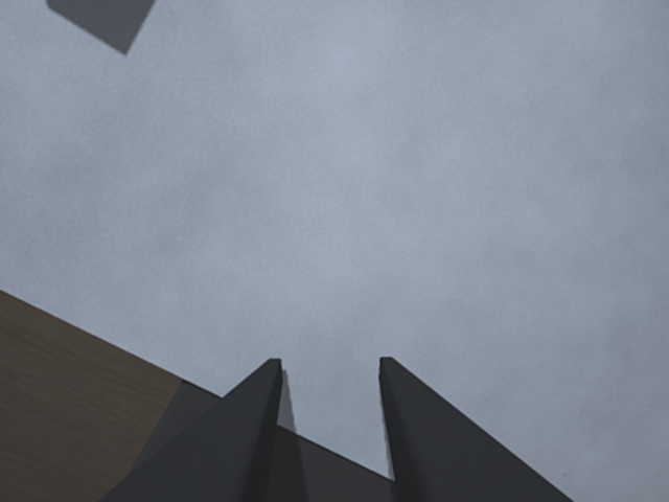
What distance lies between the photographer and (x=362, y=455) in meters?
0.10

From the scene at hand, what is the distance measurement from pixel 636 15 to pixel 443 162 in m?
0.08

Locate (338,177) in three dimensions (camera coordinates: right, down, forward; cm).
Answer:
(0.1, -2.2, 9.3)

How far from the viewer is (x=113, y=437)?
0.93 meters

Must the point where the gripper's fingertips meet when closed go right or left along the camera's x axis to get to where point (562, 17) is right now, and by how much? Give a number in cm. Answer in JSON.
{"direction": "right", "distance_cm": 7.3}

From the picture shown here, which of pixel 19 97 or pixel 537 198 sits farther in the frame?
pixel 537 198

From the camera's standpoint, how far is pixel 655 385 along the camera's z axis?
116mm

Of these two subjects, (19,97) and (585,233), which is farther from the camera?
(585,233)

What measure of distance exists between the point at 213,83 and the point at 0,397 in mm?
1312

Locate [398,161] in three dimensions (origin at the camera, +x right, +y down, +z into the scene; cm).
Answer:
(2.0, -2.8, 9.5)

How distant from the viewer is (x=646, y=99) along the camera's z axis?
0.335 feet

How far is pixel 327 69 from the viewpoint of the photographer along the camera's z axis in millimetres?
89

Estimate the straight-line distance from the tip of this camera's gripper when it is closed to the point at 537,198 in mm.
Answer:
88

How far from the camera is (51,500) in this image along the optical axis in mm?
932

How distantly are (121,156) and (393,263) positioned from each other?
3.35 inches

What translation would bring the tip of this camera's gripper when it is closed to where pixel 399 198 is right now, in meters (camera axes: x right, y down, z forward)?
(0.022, -0.053, 0.001)

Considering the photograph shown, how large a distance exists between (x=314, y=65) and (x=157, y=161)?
0.173 ft

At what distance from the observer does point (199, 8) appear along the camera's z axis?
8.3cm

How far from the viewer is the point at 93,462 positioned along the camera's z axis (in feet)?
3.06

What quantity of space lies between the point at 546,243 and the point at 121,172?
0.14 meters

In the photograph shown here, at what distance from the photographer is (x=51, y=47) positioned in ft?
0.26

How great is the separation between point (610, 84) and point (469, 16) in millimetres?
53

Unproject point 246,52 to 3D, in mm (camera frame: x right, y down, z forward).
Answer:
(-25, -56, 86)
